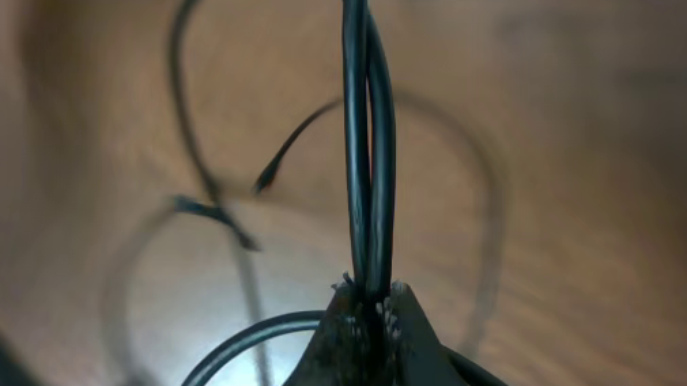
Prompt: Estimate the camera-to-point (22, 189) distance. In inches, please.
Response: 16.3in

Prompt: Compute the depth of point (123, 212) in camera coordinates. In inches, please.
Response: 15.6in

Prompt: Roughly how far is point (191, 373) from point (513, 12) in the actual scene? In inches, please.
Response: 16.0in

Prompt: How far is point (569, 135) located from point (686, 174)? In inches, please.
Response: 3.7in

